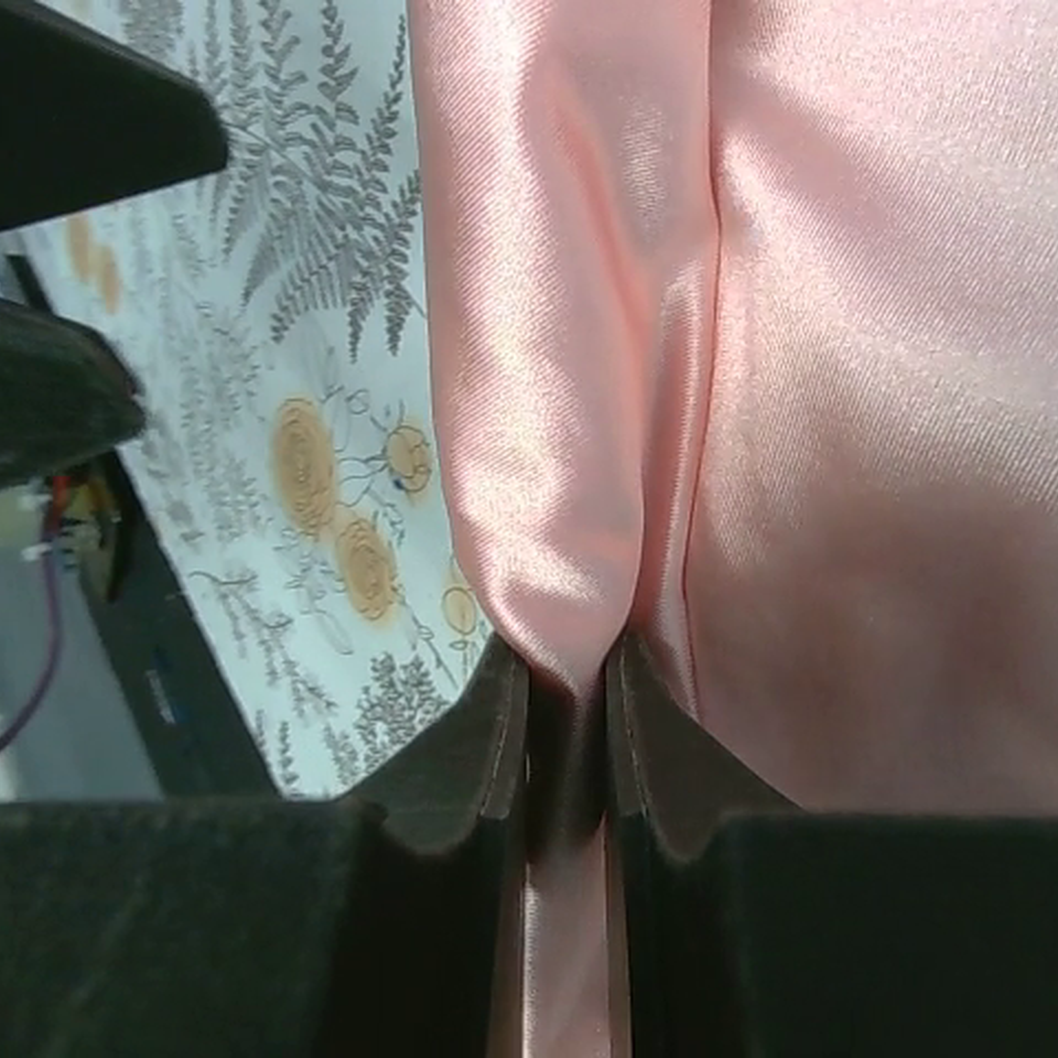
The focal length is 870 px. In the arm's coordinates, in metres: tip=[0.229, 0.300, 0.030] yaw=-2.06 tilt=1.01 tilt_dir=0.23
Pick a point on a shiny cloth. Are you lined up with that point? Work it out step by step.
Shiny cloth: pixel (858, 320)
Where the gripper would land if lowered vertically: (639, 631)
Offset right in the image: about 0.043 m
Offset up in the image: about 0.053 m
Image right, in the arm's axes = (cos(yaw), sin(yaw)) = (cos(-2.06), sin(-2.06)) = (-0.470, -0.883)
Image up, in the arm's axes = (-sin(yaw), cos(yaw)) = (0.883, -0.470)
Move = offset right * image right + offset up * image up = 0.043 * (-0.470, -0.883) + 0.053 * (0.883, -0.470) = (0.027, -0.063) m
Target = tip + move = (0.229, 0.300) + (0.027, -0.063) = (0.256, 0.237) m
Length of the move = sqrt(0.027^2 + (-0.063)^2) = 0.069 m
Lined up (within 0.02 m)? 0.069 >= 0.02, so no
